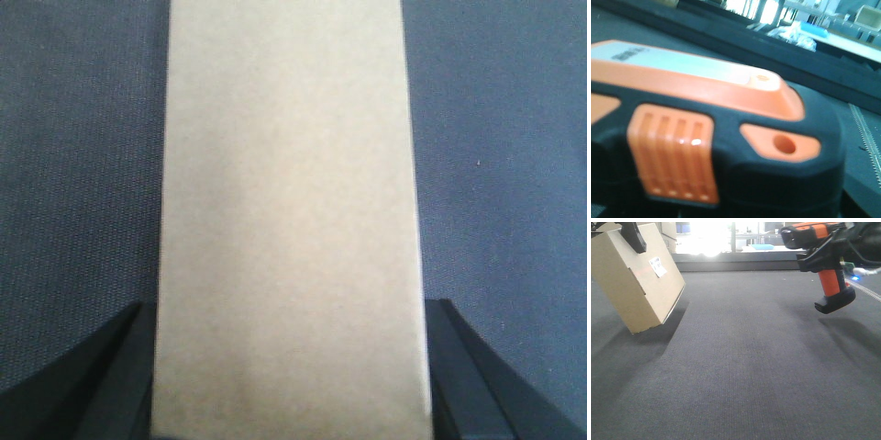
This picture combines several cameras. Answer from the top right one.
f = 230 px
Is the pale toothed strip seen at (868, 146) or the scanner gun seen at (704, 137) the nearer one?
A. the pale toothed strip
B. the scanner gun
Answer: B
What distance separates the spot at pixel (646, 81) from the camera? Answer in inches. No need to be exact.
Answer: 3 inches
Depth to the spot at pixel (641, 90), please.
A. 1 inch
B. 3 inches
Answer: B
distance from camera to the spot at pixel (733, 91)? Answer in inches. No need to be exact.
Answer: 3 inches
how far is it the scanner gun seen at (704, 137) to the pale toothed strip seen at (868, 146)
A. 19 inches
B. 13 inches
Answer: A
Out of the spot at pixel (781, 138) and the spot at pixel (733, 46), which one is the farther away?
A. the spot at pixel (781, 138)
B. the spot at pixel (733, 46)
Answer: B
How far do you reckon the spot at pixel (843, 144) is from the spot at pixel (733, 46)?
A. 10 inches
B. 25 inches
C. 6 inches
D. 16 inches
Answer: B
